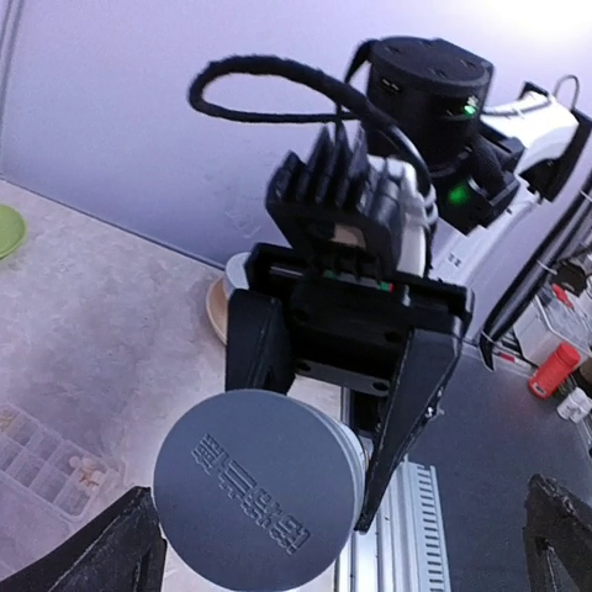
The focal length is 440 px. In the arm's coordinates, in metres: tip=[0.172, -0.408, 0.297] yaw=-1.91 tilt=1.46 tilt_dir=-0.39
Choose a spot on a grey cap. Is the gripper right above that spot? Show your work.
Grey cap: at (259, 475)
Going straight down, the gripper lands at: (342, 512)
Gap right in the picture ≈ -0.022 m
Gap up in the picture ≈ 0.004 m
Picture right, in the arm's axes = (cos(yaw), sin(yaw)) = (cos(-1.91), sin(-1.91)) = (-0.333, -0.943)
Picture up, in the arm's axes = (-sin(yaw), cos(yaw)) = (0.943, -0.333)
Move = gap right × picture right + gap up × picture up = -0.022 × (-0.333, -0.943) + 0.004 × (0.943, -0.333) = (0.011, 0.019) m
Goal = tip + move = (0.172, -0.408) + (0.011, 0.019) = (0.183, -0.389) m
Distance to move = √(0.011² + 0.019²) = 0.022 m
Lined up (within 0.02 m)? 0.022 ≥ 0.02, so no
